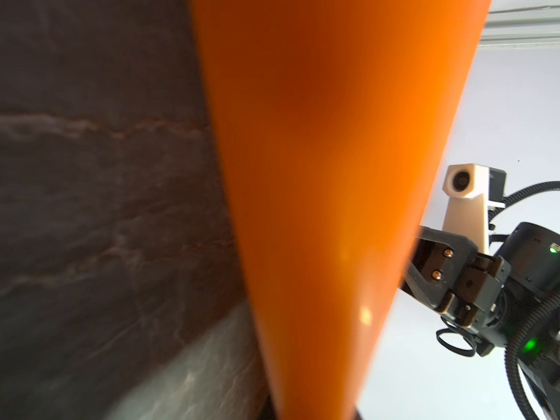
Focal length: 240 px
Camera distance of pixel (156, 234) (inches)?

Approximately 2.6 in.

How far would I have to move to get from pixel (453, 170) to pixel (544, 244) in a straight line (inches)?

Approximately 4.0 in.

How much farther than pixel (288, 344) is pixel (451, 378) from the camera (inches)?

Approximately 14.6 in.

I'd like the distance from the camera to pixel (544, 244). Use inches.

Approximately 7.8 in.

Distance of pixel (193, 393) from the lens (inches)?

Approximately 3.6 in.

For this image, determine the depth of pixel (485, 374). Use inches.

Approximately 16.4 in.

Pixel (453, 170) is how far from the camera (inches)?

Approximately 8.7 in.

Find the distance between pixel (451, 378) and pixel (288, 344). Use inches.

Approximately 22.8 in.

